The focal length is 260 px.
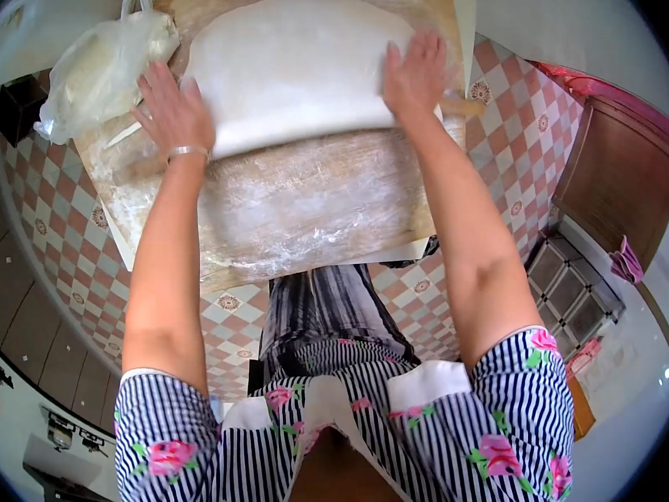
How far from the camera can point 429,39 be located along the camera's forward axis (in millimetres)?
268

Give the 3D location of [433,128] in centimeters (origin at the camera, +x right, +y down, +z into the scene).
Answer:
(13.4, -15.9, 29.3)

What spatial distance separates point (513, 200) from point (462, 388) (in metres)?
1.652

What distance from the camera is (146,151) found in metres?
0.322

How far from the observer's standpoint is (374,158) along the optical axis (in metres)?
0.431

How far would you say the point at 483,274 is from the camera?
0.789 feet

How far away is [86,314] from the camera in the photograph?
3.643ft

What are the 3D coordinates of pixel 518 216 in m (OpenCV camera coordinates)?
(1.327, -0.224, 1.479)

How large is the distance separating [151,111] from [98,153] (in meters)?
0.187

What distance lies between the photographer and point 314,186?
1.447ft

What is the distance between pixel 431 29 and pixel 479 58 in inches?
35.30

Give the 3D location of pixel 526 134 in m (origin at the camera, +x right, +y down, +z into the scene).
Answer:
(1.142, -0.651, 1.067)

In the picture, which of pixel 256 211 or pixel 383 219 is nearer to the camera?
pixel 256 211

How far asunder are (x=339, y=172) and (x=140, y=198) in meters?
0.380

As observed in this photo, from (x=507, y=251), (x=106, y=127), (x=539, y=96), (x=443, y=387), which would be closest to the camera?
(x=443, y=387)

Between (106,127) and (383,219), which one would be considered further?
(383,219)

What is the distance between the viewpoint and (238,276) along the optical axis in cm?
53.2

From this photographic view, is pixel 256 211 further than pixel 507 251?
Yes

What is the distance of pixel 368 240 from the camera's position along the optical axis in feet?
1.789

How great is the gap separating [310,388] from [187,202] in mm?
258

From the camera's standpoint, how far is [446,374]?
20.7cm

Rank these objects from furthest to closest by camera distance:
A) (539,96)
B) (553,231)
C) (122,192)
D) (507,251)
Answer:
1. (553,231)
2. (539,96)
3. (122,192)
4. (507,251)

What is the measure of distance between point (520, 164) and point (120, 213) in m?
1.822
